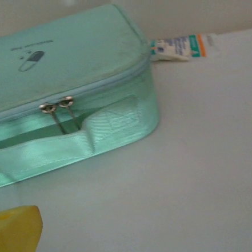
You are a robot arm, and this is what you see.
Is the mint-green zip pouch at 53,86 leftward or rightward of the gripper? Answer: left
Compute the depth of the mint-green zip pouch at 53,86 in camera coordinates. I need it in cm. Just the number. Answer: 19.3
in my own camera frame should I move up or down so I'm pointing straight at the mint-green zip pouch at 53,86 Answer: up
